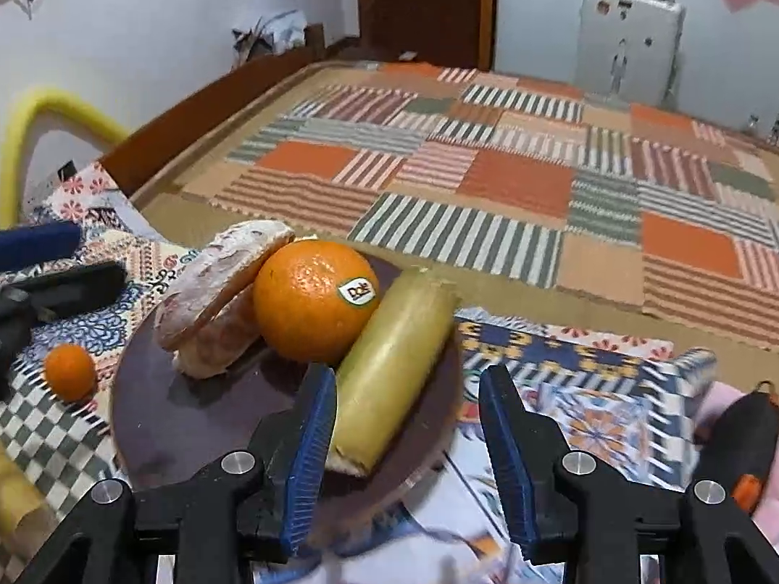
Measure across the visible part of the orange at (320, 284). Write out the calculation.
Real size ≈ 6.6 cm
Opposite edges: (276, 352), (346, 245)
Size in pixels = √((346 - 276)² + (352 - 245)²) = 128 px
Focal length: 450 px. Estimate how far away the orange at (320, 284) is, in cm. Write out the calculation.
Distance from the camera = focal length × real size / size in pixels = 450 × 6.6 / 128 = 23.2 cm
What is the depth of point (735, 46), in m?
1.342
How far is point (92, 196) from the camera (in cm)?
62.3
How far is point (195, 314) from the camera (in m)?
0.196
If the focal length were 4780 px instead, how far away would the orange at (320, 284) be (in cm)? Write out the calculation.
Distance from the camera = focal length × real size / size in pixels = 4780 × 6.6 / 128 = 246.5 cm
